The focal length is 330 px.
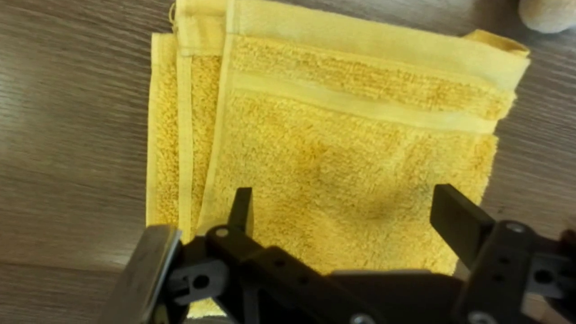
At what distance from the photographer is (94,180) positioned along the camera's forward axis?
0.591ft

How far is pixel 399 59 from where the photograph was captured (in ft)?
0.534

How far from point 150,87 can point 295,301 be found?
0.127 metres

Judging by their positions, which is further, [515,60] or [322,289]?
[515,60]

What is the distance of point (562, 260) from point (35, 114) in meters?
0.230

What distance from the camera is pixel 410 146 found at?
172 millimetres

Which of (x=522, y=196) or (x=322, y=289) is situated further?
(x=522, y=196)

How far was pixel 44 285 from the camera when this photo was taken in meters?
0.197

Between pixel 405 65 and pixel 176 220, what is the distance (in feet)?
0.474

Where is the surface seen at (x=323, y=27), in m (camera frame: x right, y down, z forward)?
(0.017, -0.064, 0.156)

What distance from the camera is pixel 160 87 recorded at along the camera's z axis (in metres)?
0.161

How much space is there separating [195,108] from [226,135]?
0.066 ft

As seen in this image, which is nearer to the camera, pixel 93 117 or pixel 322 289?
pixel 322 289

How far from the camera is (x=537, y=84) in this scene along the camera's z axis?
0.183m

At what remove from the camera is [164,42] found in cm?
15.6

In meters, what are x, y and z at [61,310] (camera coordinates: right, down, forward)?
(-0.139, 0.091, 0.204)

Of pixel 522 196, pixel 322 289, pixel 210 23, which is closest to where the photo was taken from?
pixel 322 289

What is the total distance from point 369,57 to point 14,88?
0.175 metres

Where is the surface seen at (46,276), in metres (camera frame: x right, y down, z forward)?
(-0.143, 0.068, 0.196)

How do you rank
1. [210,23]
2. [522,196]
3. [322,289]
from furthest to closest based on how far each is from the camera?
[522,196] → [210,23] → [322,289]

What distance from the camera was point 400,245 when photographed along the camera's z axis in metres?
0.188

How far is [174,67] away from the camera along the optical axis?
160 mm

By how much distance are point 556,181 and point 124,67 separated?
0.256 m
